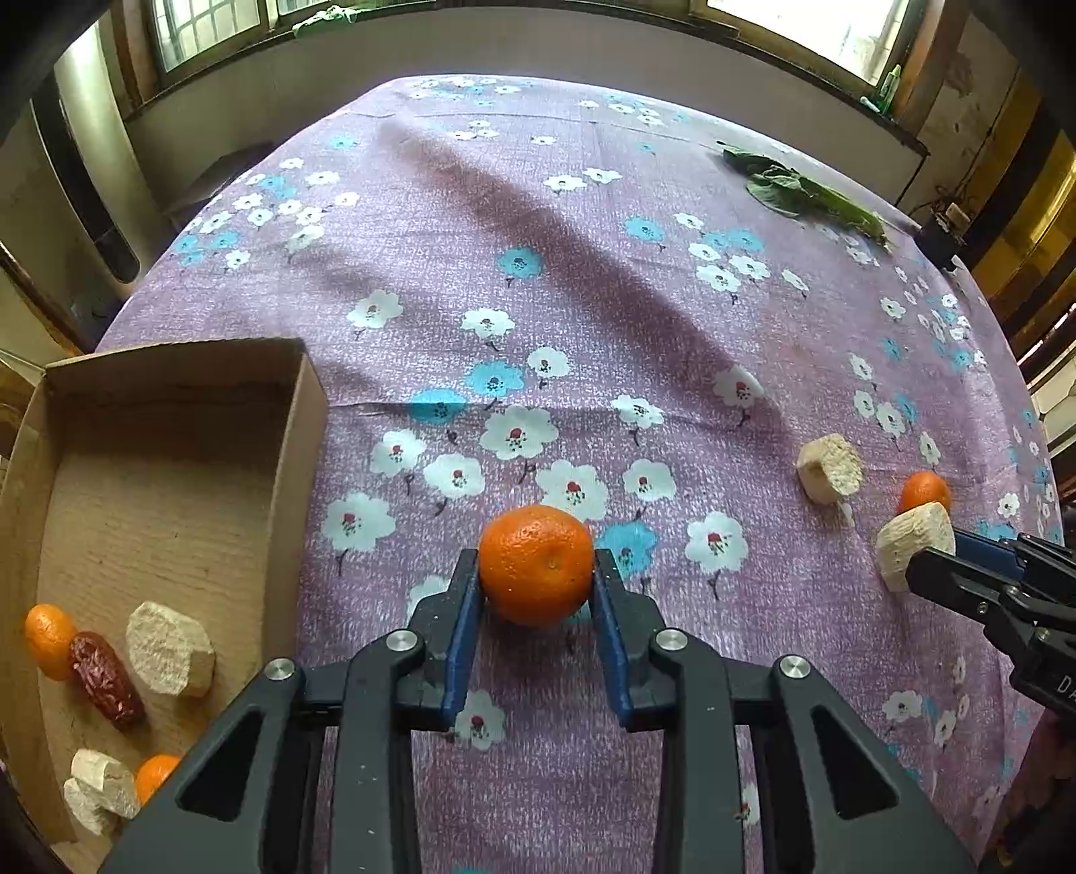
Is the tangerine sitting left or right of the open cardboard box at pixel (306, 431) in the photo?
Answer:
right
Is the tangerine wider than a width of 0.6 inches? Answer yes or no.
Answer:
yes
